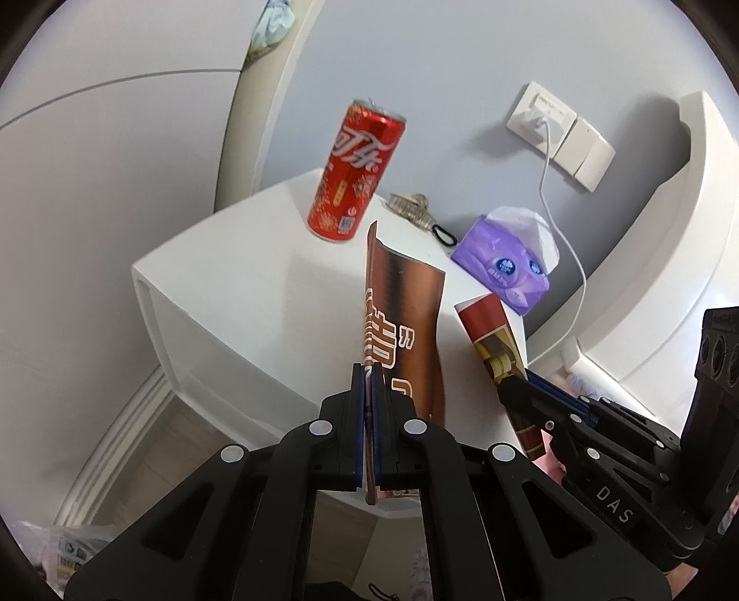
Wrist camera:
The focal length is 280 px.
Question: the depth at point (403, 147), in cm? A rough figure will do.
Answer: 38

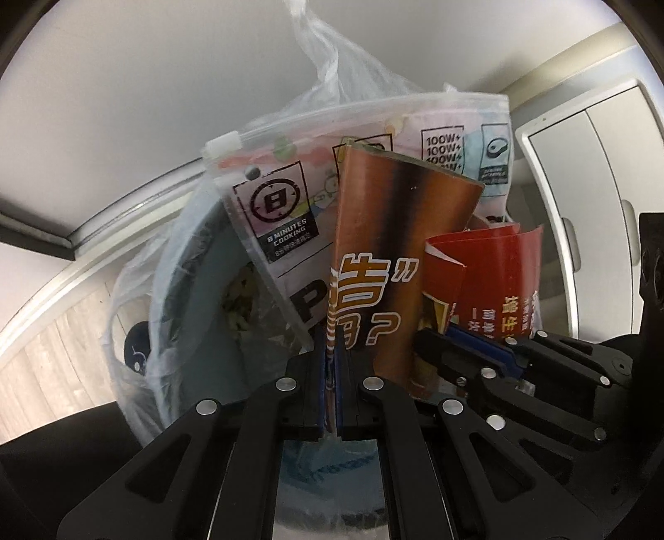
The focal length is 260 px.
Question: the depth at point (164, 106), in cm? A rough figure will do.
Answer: 16

